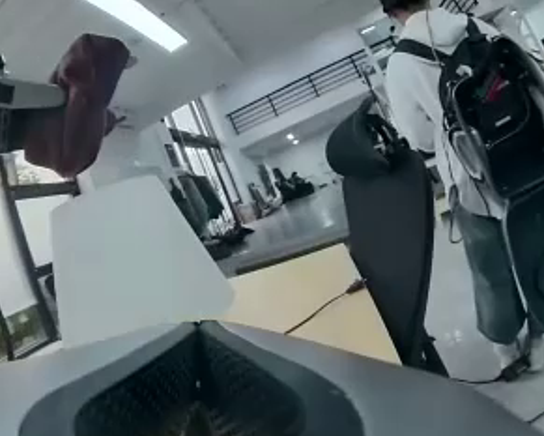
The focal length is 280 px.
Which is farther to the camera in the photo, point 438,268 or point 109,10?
point 438,268

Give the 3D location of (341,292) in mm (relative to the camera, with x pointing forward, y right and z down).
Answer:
(675, 165, 175)

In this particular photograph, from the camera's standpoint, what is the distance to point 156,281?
23.9 centimetres

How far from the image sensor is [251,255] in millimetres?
3775

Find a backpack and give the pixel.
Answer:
[475,115]

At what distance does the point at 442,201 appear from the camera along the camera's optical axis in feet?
9.31

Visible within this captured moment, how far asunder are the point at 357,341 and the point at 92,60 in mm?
550

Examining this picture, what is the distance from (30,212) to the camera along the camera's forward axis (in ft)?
7.11

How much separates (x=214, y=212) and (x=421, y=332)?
4134mm

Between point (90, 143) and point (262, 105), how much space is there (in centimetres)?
564.7

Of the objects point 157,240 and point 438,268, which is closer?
point 157,240

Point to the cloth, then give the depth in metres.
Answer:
(86,96), 0.224 metres

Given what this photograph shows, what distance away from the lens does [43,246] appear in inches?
88.02

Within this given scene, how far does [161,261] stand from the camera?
24.8 cm

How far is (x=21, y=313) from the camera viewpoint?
1854 millimetres

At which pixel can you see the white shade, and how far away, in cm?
(129, 257), 23.8 cm

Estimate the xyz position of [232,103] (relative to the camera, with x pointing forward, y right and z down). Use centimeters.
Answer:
(545.4, -73.8, -233.5)

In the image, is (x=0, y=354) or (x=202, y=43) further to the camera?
(x=202, y=43)

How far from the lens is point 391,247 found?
2.029ft

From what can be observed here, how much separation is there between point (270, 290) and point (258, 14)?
3159mm
